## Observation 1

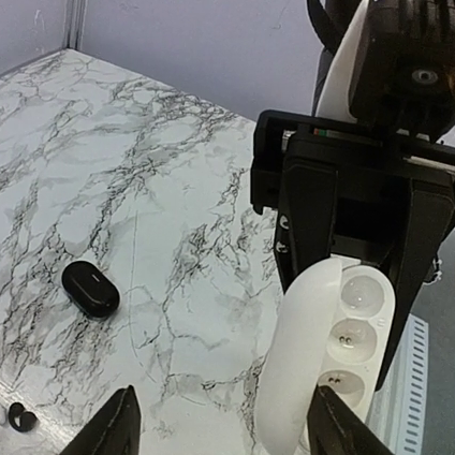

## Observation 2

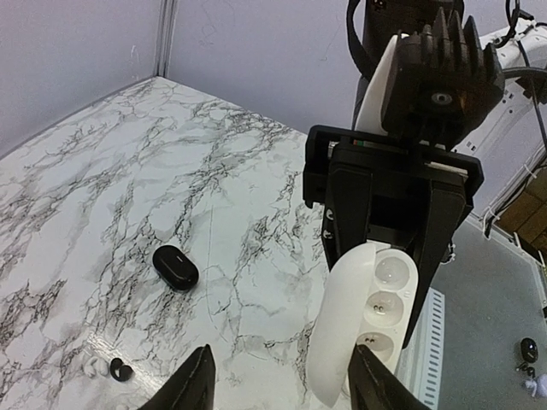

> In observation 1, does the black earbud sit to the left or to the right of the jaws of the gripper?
left
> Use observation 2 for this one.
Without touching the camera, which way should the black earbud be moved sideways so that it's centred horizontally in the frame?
right
